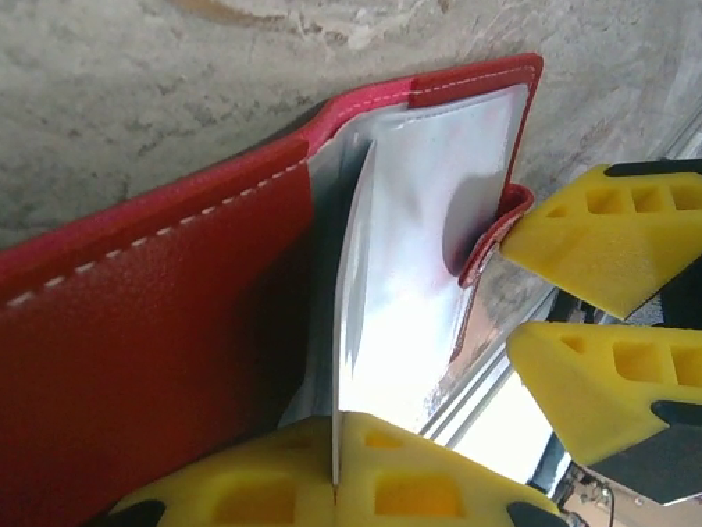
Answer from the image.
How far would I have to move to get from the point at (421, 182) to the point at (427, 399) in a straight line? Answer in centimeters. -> 10.7
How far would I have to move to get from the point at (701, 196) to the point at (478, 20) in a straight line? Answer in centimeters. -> 9.6
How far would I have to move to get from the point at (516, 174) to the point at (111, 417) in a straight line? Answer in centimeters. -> 14.8
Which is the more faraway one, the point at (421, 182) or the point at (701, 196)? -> point at (701, 196)
